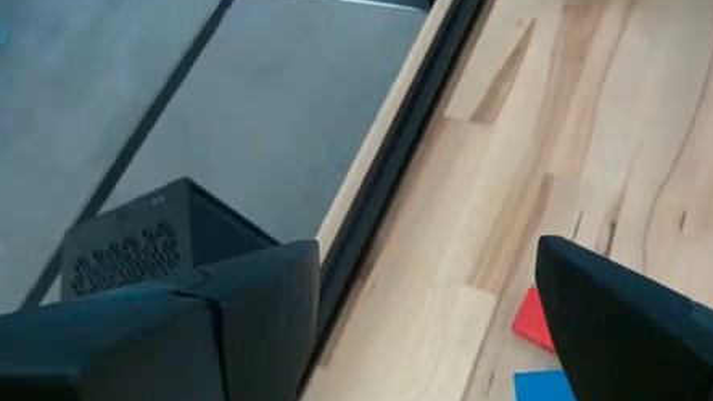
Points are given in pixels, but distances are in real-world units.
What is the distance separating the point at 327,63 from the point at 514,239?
1.424 m

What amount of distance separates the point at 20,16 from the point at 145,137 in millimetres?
1366

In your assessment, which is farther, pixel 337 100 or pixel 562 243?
pixel 337 100

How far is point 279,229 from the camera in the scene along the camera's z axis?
1.470m

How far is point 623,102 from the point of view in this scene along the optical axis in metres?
0.352

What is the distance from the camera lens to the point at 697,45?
0.348 metres

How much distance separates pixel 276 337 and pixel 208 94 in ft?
6.084

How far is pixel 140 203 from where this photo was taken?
873 millimetres

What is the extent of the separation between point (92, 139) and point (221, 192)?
0.696m

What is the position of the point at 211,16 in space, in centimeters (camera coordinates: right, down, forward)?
(-56.2, -71.4, 201.0)

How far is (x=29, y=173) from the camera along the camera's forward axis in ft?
6.589

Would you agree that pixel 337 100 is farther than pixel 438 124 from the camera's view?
Yes

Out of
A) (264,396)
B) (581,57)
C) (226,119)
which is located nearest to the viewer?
(264,396)

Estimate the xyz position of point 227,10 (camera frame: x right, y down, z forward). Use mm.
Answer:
(-495, -733, 1991)

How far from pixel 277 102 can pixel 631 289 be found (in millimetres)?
1658

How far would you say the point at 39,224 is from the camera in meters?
1.855

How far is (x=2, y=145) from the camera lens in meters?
2.148

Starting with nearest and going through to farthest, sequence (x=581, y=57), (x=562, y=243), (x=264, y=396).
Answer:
1. (x=264, y=396)
2. (x=562, y=243)
3. (x=581, y=57)

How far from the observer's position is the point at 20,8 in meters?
2.613

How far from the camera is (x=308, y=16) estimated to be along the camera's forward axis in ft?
5.916

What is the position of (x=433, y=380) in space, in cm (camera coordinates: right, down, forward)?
(4.8, 11.0, 32.3)

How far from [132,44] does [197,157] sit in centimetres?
76.5

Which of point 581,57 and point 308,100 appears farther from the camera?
point 308,100
